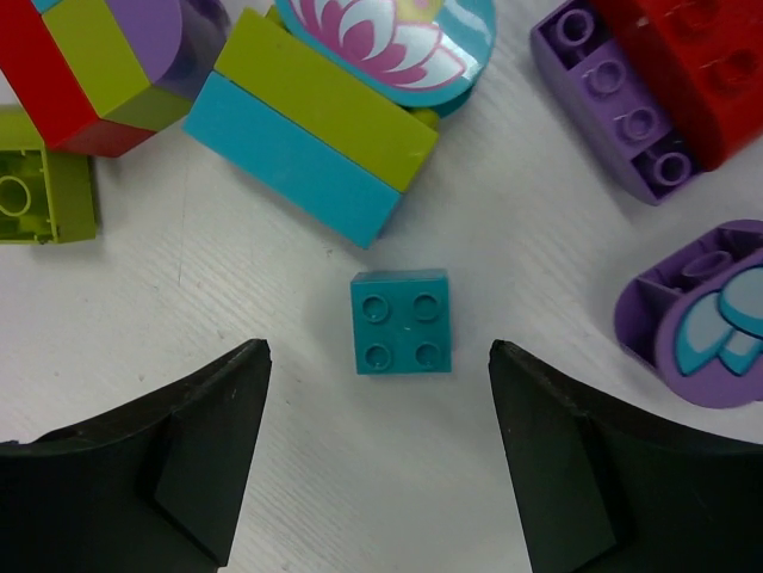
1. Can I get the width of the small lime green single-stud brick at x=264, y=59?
About 1.8 cm, judging by the image.
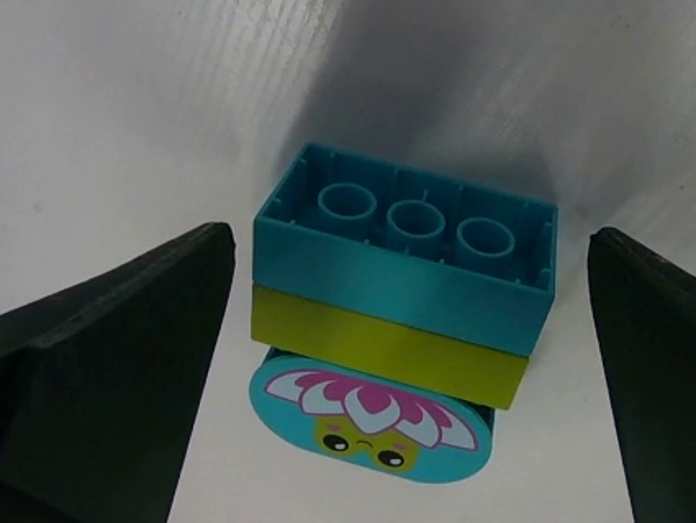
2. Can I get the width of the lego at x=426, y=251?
About 3.4 cm, judging by the image.
